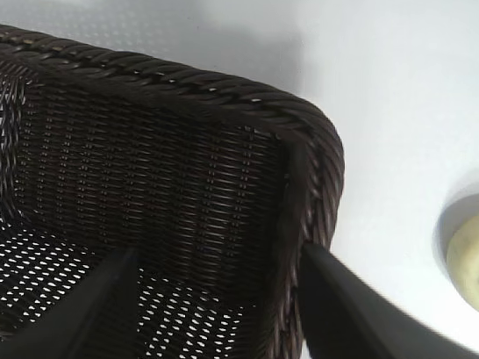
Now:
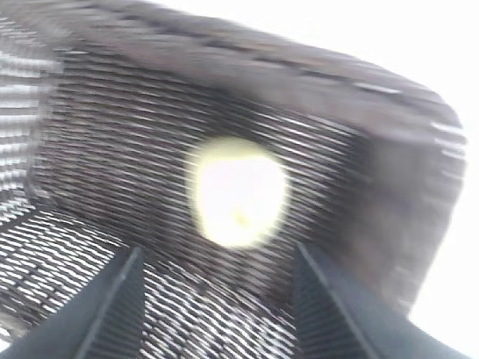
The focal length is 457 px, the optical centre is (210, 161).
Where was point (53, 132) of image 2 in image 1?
[21, 156]
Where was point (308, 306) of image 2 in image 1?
on the gripper
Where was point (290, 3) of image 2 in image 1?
[213, 28]
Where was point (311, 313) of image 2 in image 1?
on the gripper
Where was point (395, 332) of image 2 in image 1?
on the gripper
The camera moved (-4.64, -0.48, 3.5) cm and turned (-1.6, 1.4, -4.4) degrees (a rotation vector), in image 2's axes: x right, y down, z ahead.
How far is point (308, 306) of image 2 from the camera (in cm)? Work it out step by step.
In image 1: it moves with the camera, so can't triangulate
Estimated depth ≈ 10.7 cm
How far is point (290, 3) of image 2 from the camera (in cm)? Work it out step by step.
In image 1: (213, 28)
Lens distortion: small
Corrected for the turn = (213, 28) rotated by (1.6, -1.4, 4.4) degrees = (213, 14)
Disparity in x = 213 - 290 = -77 px
Pixels from centre = 213 - 210 = 3 px
Depth = (focal length × move right - pixels from centre × move ahead) / disparity = (457 × (-4.64) - 3 × 3.5) / (-77) = (-2120.48 - 10.5) / (-77) = -2130.98 / (-77) = 27.7 cm
